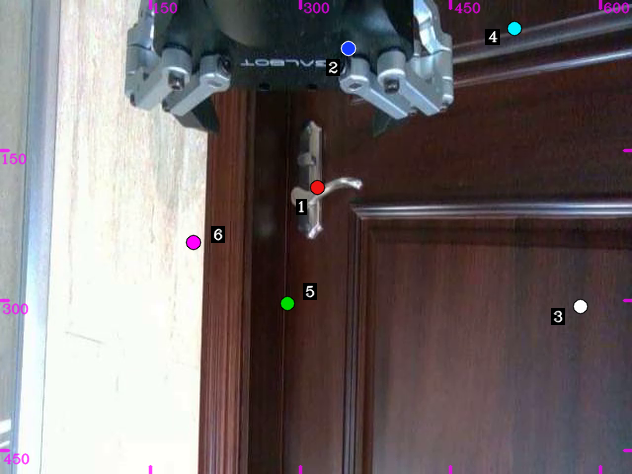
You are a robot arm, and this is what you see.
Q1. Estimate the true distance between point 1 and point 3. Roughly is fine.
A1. 37 centimetres

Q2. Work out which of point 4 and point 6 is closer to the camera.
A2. Point 4

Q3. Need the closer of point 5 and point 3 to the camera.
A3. Point 3

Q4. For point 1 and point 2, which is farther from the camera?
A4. Point 1

